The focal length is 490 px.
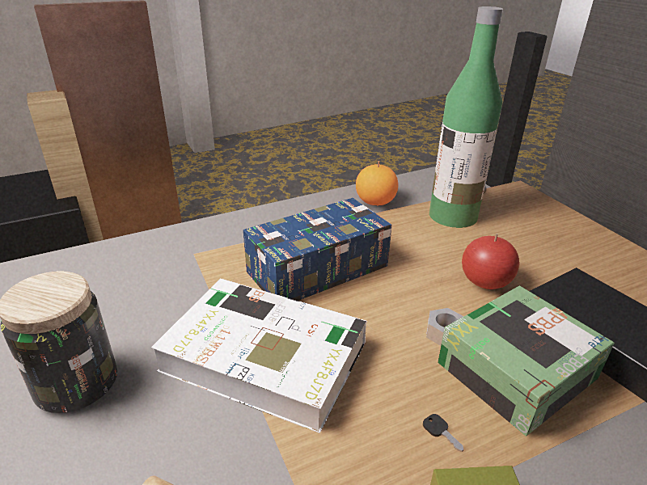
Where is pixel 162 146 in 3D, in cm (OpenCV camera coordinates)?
(-63.4, -37.7, 194.5)

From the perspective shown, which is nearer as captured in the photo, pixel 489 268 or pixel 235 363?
pixel 235 363

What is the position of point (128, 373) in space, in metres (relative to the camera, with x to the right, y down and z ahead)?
(-0.198, 0.133, 0.502)

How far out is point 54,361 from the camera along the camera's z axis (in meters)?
0.421

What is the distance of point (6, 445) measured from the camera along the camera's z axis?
43.1 cm

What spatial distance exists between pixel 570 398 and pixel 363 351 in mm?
206

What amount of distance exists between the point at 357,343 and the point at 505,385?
148mm

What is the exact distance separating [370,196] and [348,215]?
14.3 centimetres

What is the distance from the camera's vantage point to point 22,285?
1.434 ft

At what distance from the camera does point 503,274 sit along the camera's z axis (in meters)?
0.592

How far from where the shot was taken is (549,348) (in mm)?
469

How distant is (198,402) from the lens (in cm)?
47.4

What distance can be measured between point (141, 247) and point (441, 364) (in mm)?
437

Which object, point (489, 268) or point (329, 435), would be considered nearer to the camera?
point (329, 435)

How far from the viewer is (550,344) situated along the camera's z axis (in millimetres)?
474

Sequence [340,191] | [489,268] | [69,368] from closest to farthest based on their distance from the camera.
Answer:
[69,368] < [489,268] < [340,191]

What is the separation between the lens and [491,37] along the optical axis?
0.630m
